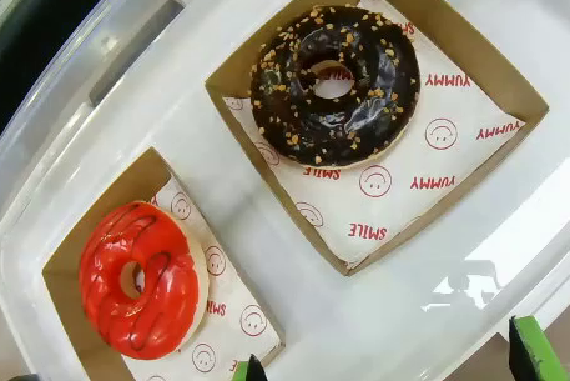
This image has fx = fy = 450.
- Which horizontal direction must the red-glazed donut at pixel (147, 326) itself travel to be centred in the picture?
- right
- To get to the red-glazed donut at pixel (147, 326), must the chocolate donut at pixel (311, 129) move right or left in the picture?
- left
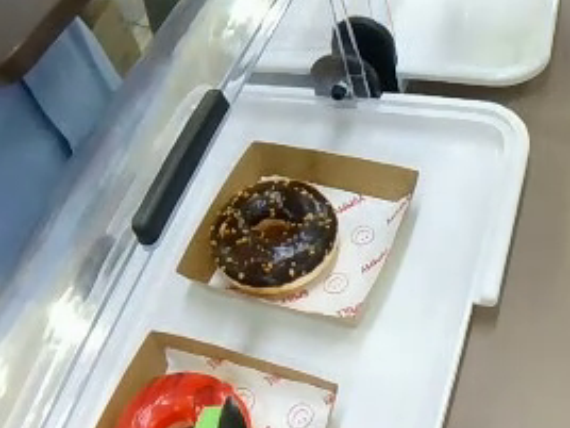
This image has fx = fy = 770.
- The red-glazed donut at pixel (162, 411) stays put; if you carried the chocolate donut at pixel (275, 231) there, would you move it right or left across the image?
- left
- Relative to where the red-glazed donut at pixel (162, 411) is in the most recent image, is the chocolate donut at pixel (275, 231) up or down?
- up
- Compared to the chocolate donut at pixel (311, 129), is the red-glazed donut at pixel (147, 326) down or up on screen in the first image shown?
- down
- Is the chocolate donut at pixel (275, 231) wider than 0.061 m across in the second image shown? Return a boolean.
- true
